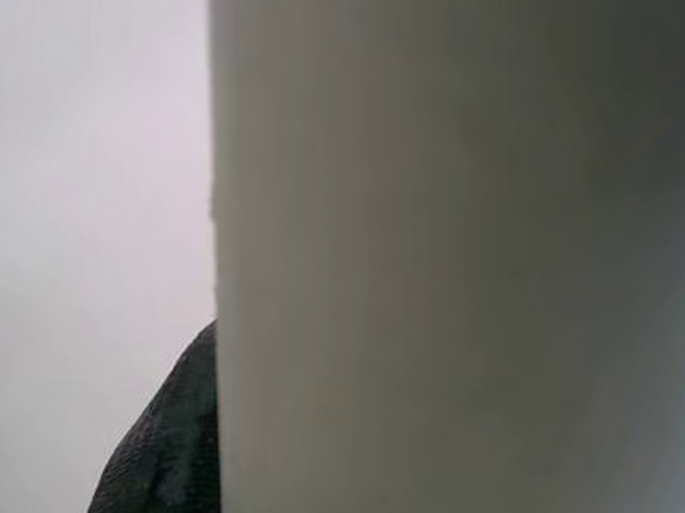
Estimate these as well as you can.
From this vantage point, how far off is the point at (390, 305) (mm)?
Roughly 69 mm from the viewpoint.
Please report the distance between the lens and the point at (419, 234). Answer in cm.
It's roughly 6.7 cm from the lens.
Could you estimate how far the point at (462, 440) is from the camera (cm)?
About 6.5 cm from the camera.
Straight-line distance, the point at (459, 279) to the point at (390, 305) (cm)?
Roughly 0.8 cm.
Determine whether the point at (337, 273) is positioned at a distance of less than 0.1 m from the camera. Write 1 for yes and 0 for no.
1
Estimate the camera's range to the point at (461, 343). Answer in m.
Roughly 0.065 m.
